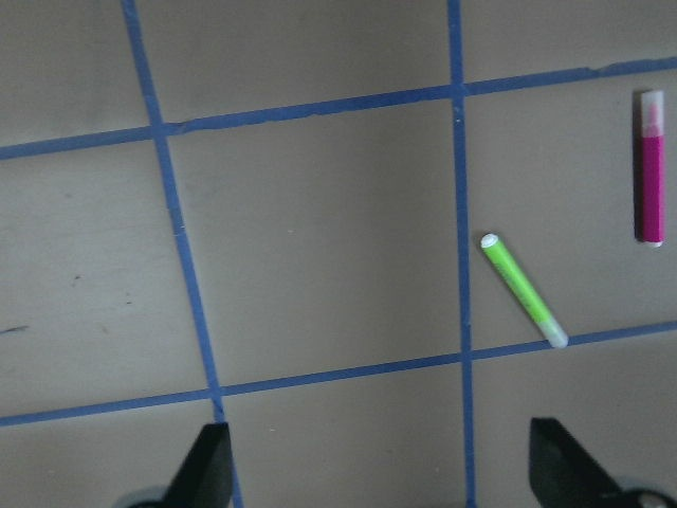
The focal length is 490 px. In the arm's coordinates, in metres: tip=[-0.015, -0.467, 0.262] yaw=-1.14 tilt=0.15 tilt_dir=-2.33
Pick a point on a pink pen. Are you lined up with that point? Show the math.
Pink pen: pixel (652, 100)
Going straight down, the gripper lands at: (337, 244)
Error right in the image ≈ 0.259 m
Error up in the image ≈ 0.114 m
Image right, in the arm's axes = (cos(yaw), sin(yaw)) = (cos(-1.14), sin(-1.14)) = (0.418, -0.909)
Image up, in the arm's axes = (-sin(yaw), cos(yaw)) = (0.909, 0.418)
Move = error right × image right + error up × image up = 0.259 × (0.418, -0.909) + 0.114 × (0.909, 0.418) = (0.212, -0.188) m
Target = tip + move = (-0.015, -0.467) + (0.212, -0.188) = (0.197, -0.655) m
Distance to move = √(0.212² + (-0.188)²) = 0.283 m
Lined up (within 0.02 m)? 0.283 ≥ 0.02, so no
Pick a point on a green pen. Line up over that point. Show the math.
Green pen: pixel (494, 249)
Going straight down, the gripper lands at: (337, 244)
Error right in the image ≈ 0.134 m
Error up in the image ≈ -0.006 m
Image right, in the arm's axes = (cos(yaw), sin(yaw)) = (cos(-1.14), sin(-1.14)) = (0.418, -0.909)
Image up, in the arm's axes = (-sin(yaw), cos(yaw)) = (0.909, 0.418)
Move = error right × image right + error up × image up = 0.134 × (0.418, -0.909) + (-0.006) × (0.909, 0.418) = (0.051, -0.124) m
Target = tip + move = (-0.015, -0.467) + (0.051, -0.124) = (0.036, -0.591) m
Distance to move = √(0.051² + (-0.124)²) = 0.134 m
Lined up before the move (within 0.02 m)? 0.134 ≥ 0.02, so no
